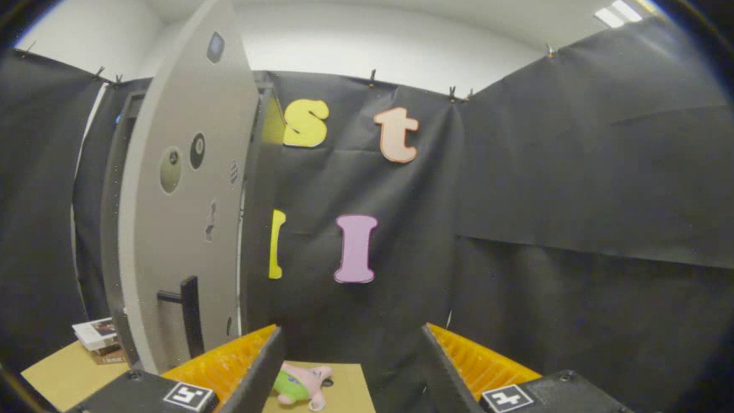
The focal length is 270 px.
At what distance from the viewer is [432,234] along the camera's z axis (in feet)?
3.560

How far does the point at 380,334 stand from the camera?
1.054 metres

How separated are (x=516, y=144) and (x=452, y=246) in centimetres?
53.2

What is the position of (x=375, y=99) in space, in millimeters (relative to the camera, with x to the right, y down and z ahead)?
(44, -553, 1129)

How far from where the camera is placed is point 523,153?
2.477 feet

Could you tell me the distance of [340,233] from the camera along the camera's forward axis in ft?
3.543

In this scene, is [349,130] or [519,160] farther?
[349,130]

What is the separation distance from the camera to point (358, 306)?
3.472 ft

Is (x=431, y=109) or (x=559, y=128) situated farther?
(x=431, y=109)

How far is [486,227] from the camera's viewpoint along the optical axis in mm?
902

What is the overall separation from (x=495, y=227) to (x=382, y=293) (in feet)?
1.799

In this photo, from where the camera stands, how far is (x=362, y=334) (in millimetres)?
1048

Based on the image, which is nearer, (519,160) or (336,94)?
(519,160)

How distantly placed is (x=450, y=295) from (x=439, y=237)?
28.6 centimetres

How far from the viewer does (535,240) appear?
0.675m

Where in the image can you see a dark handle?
(190, 314)

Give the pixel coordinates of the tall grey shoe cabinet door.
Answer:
(181, 195)

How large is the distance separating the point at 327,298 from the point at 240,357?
101.9 centimetres

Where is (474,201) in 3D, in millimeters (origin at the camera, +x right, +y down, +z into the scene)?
(416, -29, 990)
